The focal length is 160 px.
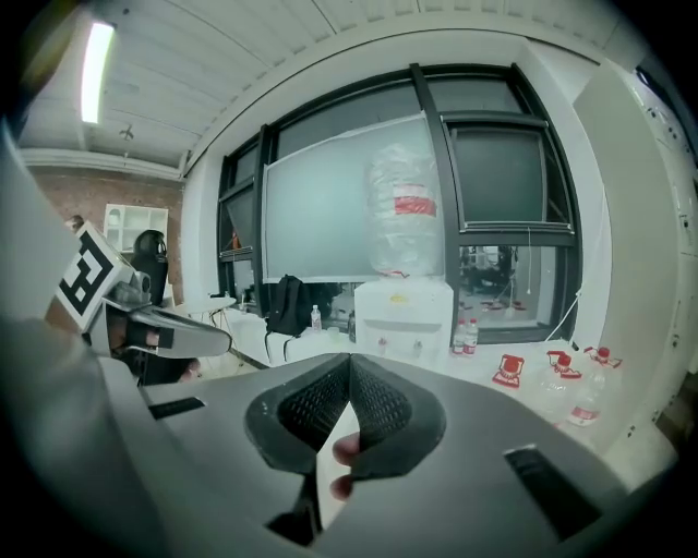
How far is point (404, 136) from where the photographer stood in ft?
3.25

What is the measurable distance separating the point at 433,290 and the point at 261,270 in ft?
5.43

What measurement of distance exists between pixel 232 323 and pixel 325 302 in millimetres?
987

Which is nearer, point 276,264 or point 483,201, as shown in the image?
point 483,201

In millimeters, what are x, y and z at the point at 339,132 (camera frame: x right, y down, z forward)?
(-96, -1288, 1249)

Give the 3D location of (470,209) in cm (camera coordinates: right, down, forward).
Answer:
(75.3, -39.4, 86.6)

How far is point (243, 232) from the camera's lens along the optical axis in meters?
1.82

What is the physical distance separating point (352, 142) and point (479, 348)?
1748mm

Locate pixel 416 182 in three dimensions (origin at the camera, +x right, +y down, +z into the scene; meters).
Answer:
(0.207, -0.283, 0.463)

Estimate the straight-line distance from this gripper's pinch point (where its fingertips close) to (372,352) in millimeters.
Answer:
505

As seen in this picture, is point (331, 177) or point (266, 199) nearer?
point (331, 177)

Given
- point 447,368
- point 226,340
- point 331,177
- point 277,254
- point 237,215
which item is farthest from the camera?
point 237,215

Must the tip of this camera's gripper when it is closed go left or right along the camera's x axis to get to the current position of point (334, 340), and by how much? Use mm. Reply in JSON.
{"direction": "left", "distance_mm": 98}

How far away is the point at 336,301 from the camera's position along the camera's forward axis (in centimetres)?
139.7

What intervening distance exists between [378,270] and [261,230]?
1.54m

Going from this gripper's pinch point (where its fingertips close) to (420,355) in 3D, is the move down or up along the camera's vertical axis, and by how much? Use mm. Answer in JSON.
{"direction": "down", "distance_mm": 222}

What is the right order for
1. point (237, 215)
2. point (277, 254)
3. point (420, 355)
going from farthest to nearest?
1. point (237, 215)
2. point (277, 254)
3. point (420, 355)

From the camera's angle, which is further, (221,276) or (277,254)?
(221,276)

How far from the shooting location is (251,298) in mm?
1870

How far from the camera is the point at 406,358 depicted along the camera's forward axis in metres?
0.51

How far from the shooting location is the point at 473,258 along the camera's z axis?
955 millimetres

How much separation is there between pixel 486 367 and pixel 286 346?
4.108ft

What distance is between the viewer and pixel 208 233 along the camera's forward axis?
1861mm

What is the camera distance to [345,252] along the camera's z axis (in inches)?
49.49

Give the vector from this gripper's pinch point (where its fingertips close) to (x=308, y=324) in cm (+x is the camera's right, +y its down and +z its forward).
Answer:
(-33.5, 36.8, 118.3)

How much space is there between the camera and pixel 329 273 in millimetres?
1330

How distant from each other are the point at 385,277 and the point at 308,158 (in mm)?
1429
